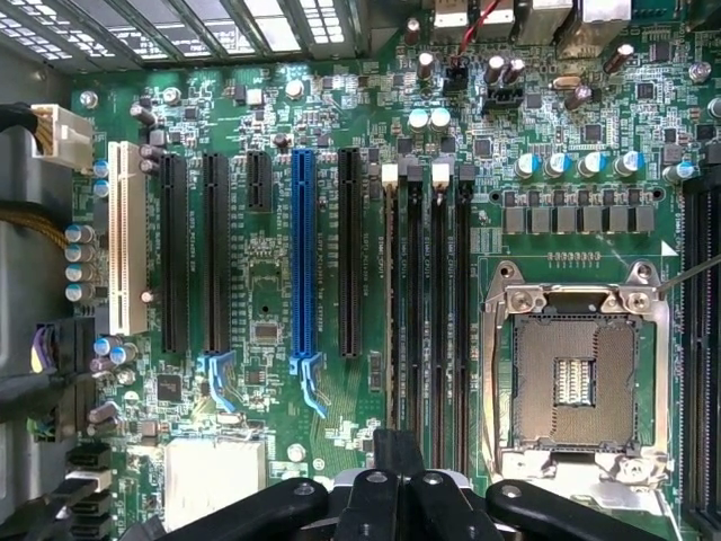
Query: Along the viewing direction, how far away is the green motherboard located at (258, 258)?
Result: Somewhere near 0.204 m.
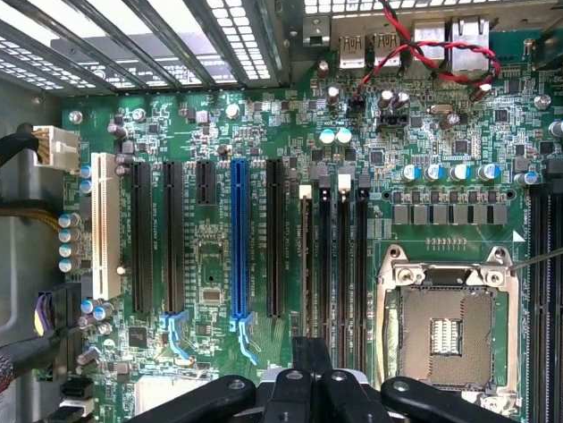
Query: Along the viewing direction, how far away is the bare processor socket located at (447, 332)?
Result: Somewhere near 0.196 m.
